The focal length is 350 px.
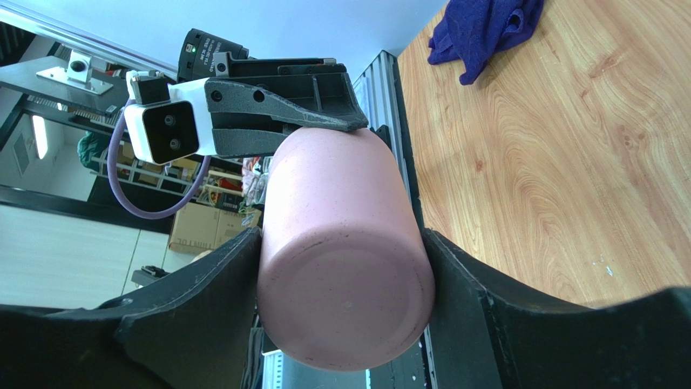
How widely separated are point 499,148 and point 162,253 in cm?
447.6

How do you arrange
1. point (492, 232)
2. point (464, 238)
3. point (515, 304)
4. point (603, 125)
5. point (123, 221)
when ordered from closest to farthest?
point (515, 304) < point (603, 125) < point (492, 232) < point (464, 238) < point (123, 221)

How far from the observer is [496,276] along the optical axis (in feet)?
0.294

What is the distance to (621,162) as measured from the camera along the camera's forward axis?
1.060 feet

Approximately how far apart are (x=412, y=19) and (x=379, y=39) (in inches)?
3.26

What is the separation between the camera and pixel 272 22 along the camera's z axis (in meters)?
0.735

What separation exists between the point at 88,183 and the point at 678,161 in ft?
16.840

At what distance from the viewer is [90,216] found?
3.998m

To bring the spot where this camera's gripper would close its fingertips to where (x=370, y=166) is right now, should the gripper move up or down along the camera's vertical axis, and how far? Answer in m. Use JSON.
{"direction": "up", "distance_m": 0.029}

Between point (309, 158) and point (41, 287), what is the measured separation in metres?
4.622

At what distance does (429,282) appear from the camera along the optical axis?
4.30 inches

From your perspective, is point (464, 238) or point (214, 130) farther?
point (464, 238)

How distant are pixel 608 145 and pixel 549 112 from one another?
0.263ft

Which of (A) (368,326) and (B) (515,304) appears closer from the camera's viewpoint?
(B) (515,304)

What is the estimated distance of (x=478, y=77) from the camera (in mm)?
513

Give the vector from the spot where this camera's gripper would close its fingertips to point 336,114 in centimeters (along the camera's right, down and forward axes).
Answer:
(-0.2, -6.4, 5.9)

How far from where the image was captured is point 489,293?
0.076 meters

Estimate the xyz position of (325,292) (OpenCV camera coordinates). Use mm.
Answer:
(-5, 32, 111)

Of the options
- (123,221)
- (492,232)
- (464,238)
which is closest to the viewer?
(492,232)

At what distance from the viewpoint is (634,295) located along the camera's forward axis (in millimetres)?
291

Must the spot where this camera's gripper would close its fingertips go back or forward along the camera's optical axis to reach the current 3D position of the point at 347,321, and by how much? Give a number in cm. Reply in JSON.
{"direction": "back", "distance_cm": 3.6}

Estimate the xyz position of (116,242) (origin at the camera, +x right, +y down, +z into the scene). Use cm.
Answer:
(-259.0, 56.6, 398.7)

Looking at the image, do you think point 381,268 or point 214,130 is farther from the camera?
point 214,130

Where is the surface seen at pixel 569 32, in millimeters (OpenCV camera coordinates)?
(267, -188, 403)

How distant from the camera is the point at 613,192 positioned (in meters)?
0.323

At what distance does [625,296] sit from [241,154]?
34.2 cm

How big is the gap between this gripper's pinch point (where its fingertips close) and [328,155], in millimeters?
37
